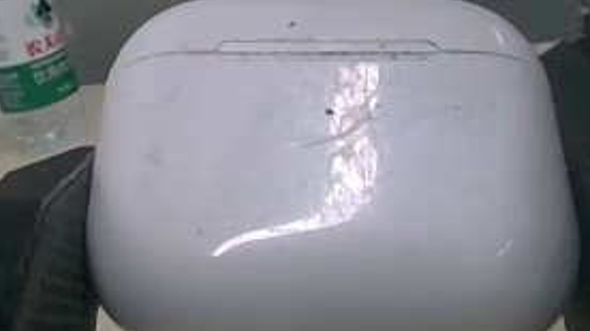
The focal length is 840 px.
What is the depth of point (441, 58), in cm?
9.0
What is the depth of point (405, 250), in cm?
8.0
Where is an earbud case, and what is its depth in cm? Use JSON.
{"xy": [330, 178], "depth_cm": 8.4}
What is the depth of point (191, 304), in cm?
8.4
